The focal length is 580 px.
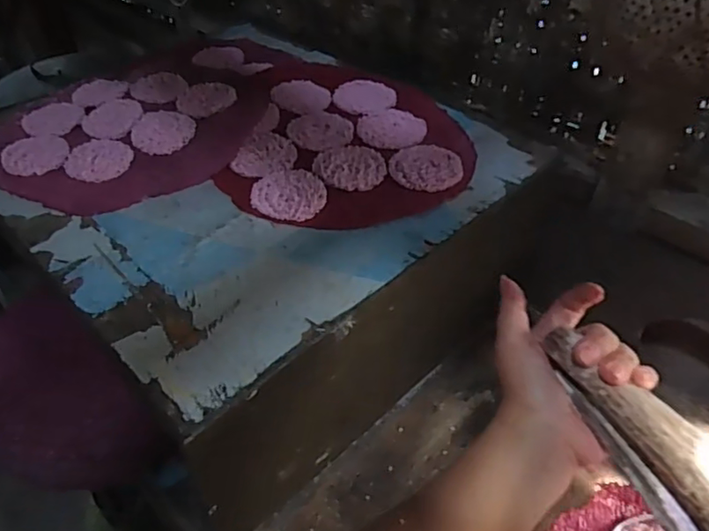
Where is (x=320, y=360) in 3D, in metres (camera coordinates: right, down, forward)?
(-0.032, 0.082, 0.499)

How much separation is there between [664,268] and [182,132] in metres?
0.600

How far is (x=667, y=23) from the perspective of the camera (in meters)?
0.545

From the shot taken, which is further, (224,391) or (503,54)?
(503,54)

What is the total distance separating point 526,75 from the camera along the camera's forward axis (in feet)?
2.959

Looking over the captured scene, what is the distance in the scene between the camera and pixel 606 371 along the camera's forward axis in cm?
35.7

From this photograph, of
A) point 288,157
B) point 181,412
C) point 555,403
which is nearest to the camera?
point 555,403

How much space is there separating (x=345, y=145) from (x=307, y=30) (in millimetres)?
583

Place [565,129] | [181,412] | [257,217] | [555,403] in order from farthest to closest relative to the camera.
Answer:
[565,129] → [257,217] → [181,412] → [555,403]

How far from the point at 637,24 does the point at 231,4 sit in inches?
37.21

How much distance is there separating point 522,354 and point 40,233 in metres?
0.466

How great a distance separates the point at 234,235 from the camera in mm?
575

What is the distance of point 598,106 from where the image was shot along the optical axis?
849 millimetres

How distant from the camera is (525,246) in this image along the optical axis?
70.9 cm

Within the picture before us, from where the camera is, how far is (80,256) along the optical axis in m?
0.539

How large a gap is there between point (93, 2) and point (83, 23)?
94mm

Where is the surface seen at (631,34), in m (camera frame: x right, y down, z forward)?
(0.261, -0.222, 0.584)

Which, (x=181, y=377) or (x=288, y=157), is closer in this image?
(x=181, y=377)

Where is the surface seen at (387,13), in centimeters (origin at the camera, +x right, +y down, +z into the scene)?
(5.3, -43.3, 99.7)

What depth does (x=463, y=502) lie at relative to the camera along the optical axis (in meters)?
0.345

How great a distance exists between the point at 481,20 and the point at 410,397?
22.43 inches

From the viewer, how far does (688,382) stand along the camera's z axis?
0.818 m

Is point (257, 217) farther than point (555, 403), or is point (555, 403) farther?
point (257, 217)
